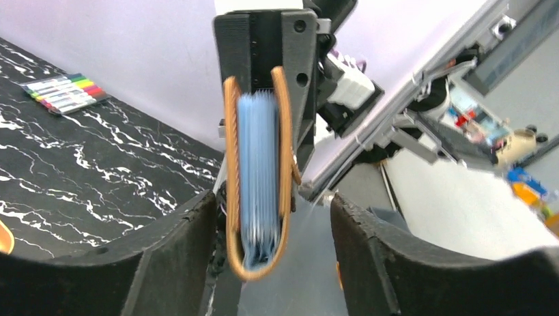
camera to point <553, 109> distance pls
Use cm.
255.7 centimeters.

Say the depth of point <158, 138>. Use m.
0.751 meters.

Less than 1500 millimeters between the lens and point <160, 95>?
Yes.

